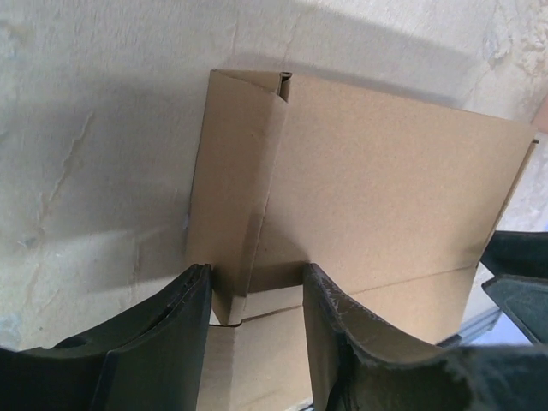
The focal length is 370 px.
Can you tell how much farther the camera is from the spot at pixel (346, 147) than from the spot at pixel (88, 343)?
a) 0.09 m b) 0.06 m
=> b) 0.06 m
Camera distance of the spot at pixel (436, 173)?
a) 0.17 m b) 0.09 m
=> a) 0.17 m
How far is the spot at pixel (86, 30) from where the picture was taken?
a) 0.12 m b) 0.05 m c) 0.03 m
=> a) 0.12 m
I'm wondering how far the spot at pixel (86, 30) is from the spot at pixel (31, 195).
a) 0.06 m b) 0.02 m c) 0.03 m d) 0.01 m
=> a) 0.06 m
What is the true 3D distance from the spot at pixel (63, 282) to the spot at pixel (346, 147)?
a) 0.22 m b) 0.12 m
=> b) 0.12 m
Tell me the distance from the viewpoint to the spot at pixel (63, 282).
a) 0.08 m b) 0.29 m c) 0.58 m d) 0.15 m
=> d) 0.15 m
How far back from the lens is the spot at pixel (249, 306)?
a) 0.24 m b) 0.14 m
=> b) 0.14 m
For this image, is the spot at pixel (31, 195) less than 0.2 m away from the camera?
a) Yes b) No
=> a) Yes
